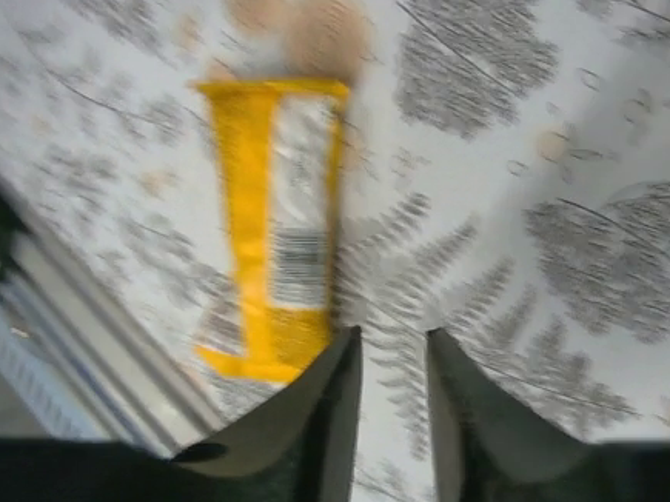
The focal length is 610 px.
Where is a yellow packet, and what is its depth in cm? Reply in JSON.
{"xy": [276, 128], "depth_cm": 22.4}
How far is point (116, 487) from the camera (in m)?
0.032
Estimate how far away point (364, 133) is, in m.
0.226
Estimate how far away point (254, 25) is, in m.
0.243
